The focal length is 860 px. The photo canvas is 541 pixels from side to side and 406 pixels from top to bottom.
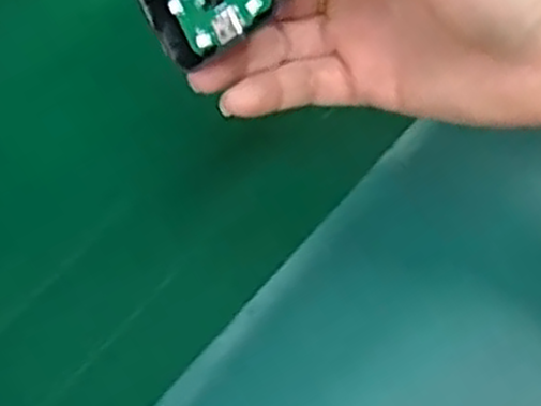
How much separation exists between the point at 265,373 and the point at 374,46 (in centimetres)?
12.3

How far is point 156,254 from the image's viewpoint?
1.357ft

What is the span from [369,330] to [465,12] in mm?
128

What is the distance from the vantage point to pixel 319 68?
30.6 centimetres

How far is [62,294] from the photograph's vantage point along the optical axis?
0.39 metres

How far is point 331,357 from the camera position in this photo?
32.1 cm

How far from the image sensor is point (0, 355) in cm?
35.8

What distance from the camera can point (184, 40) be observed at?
27.1 centimetres

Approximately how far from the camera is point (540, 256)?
0.35 meters

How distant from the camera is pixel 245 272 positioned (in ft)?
1.40

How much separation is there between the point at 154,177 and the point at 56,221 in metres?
0.06

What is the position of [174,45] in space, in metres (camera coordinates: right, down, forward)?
(-0.030, -0.049, 0.271)

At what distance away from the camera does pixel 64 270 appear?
1.287 ft

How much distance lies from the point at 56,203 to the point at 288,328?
0.466ft

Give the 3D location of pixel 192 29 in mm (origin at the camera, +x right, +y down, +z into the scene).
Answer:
(-24, -53, 269)

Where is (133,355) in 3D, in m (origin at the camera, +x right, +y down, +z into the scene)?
(-0.063, 0.070, 0.388)
